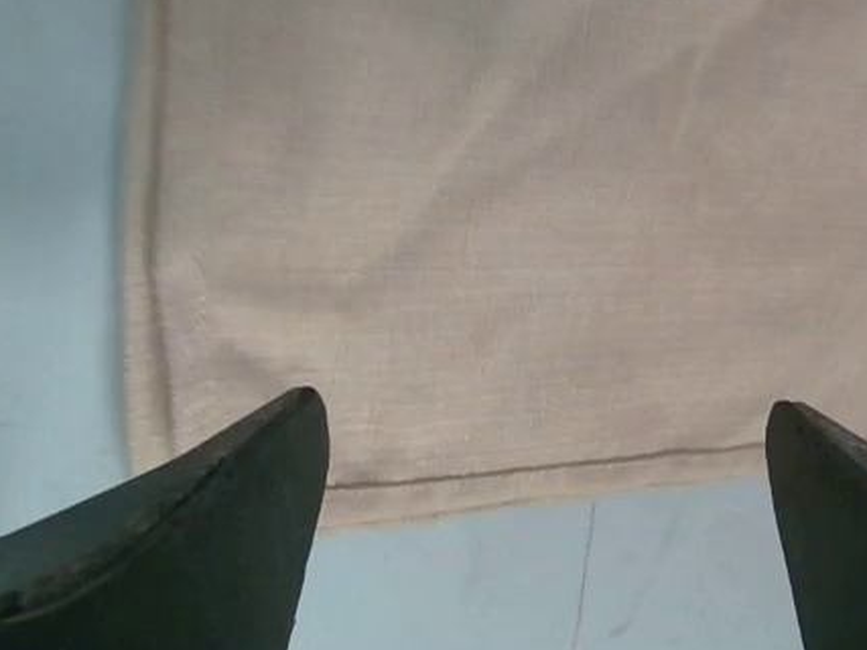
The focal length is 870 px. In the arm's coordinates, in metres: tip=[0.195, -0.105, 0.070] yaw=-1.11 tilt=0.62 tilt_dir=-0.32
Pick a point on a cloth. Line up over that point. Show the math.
Cloth: at (662, 128)
Where the gripper would land: (424, 289)
Gap right in the image ≈ 0.062 m
Gap up in the image ≈ 0.030 m
Image right, in the arm's axes = (cos(yaw), sin(yaw)) = (cos(-1.11), sin(-1.11)) = (0.445, -0.896)
Image up, in the arm's axes = (-sin(yaw), cos(yaw)) = (0.896, 0.445)
Move = gap right × image right + gap up × image up = 0.062 × (0.445, -0.896) + 0.030 × (0.896, 0.445) = (0.054, -0.042) m
New position = tip + move = (0.195, -0.105) + (0.054, -0.042) = (0.249, -0.147) m
Distance to move = √(0.054² + (-0.042)²) = 0.068 m
Lined up before the move (within 0.02 m)? 0.068 ≥ 0.02, so no
